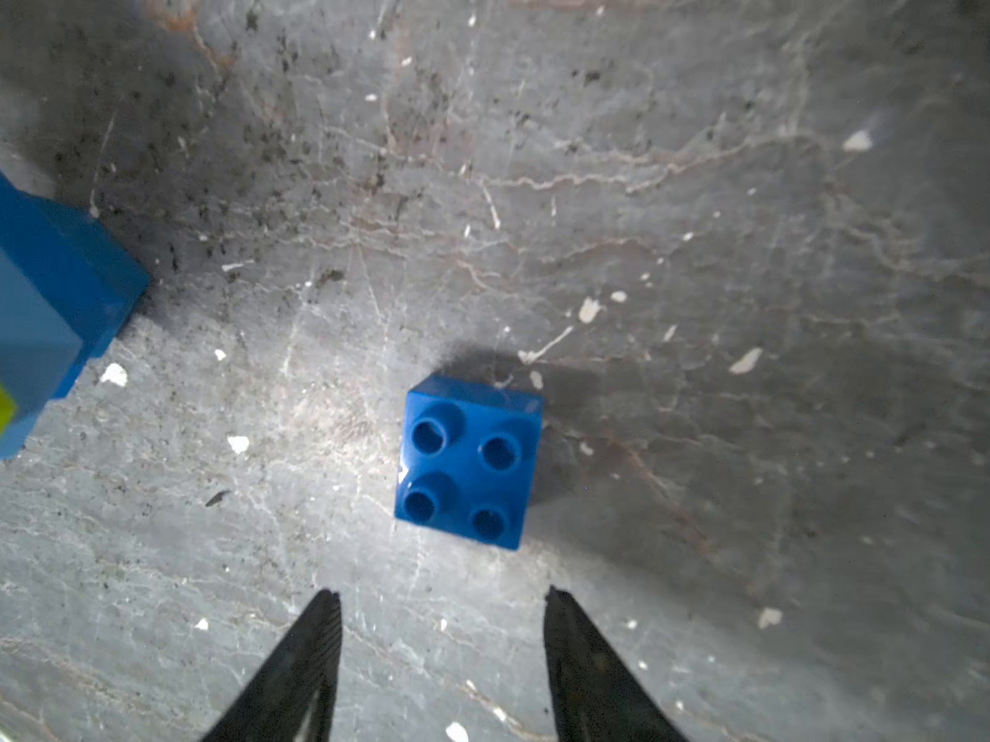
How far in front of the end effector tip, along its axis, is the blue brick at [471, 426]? 1.7cm
